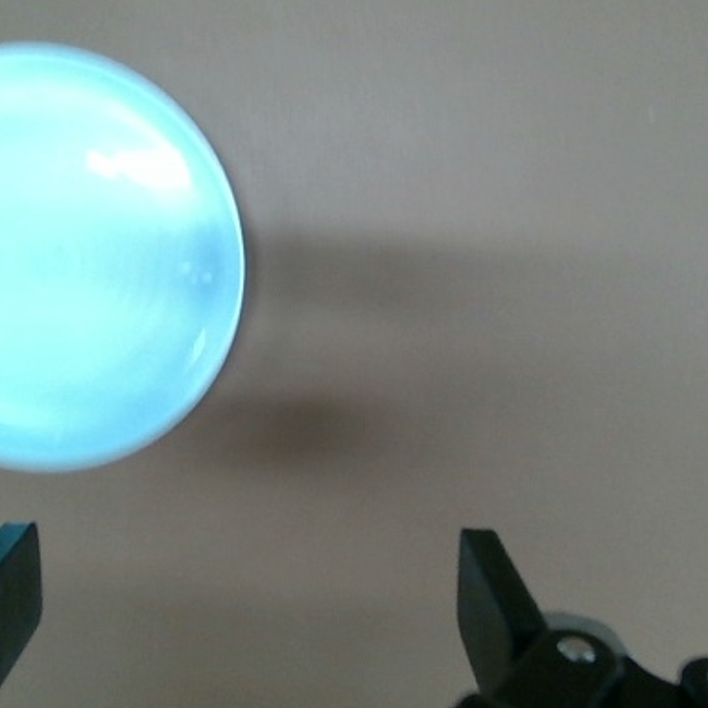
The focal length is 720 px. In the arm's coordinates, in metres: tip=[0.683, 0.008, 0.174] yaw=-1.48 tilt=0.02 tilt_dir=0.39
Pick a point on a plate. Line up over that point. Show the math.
Plate: at (37, 251)
Where the gripper would land: (279, 376)
Error right in the picture ≈ -0.112 m
Error up in the picture ≈ 0.060 m
Picture right, in the arm's axes = (cos(yaw), sin(yaw)) = (cos(-1.48), sin(-1.48)) = (0.091, -0.996)
Picture up, in the arm's axes = (-sin(yaw), cos(yaw)) = (0.996, 0.091)
Move = error right × picture right + error up × picture up = -0.112 × (0.091, -0.996) + 0.060 × (0.996, 0.091) = (0.050, 0.117) m
Target = tip + move = (0.683, 0.008) + (0.050, 0.117) = (0.733, 0.125) m
Distance to move = √(0.050² + 0.117²) = 0.127 m
Lined up before the move (within 0.02 m)? 0.127 ≥ 0.02, so no
